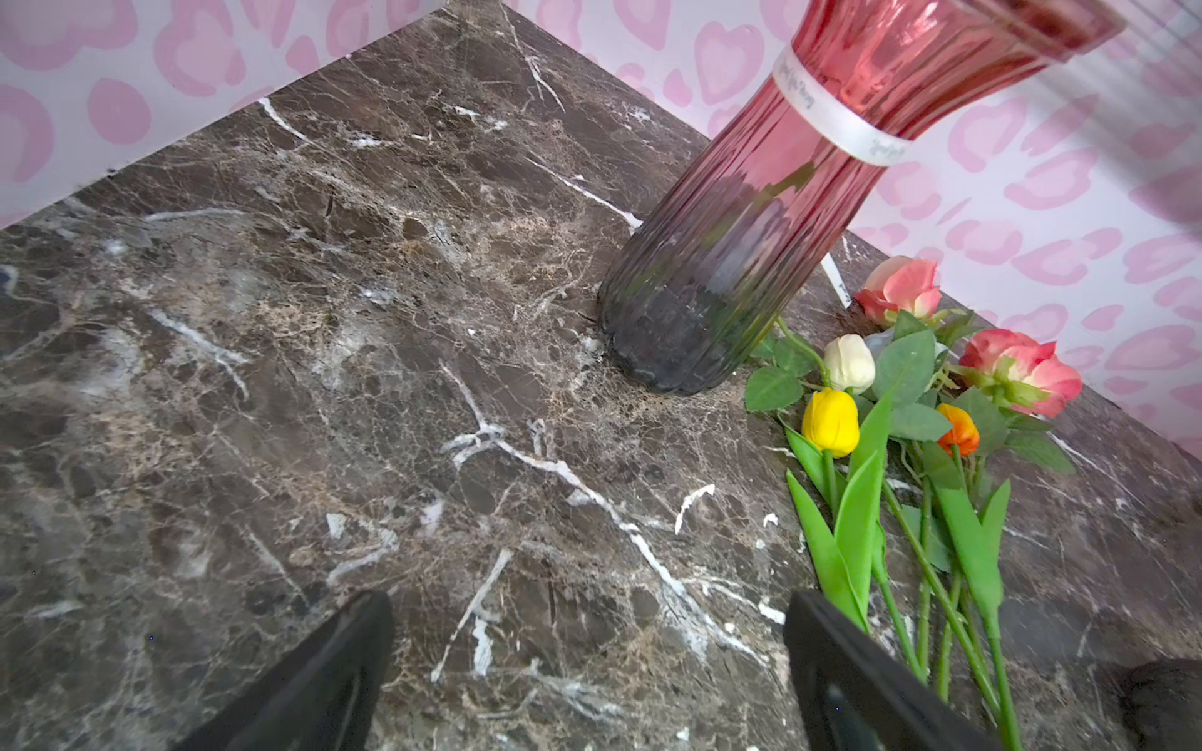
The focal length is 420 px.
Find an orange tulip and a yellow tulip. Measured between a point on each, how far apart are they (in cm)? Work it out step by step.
Orange tulip: pixel (961, 436), depth: about 32.3 cm
Yellow tulip: pixel (832, 415), depth: about 28.6 cm
Gap in the image plane: about 12.3 cm
Depth gap = 32.3 - 28.6 = 3.7 cm
Straight-line distance = sqrt(gap in the image plane^2 + depth gap^2) = sqrt(12.3^2 + 3.7^2) = 12.8 cm
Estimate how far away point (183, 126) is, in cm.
26.3
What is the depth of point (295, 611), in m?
0.17
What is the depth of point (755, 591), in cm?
23.9
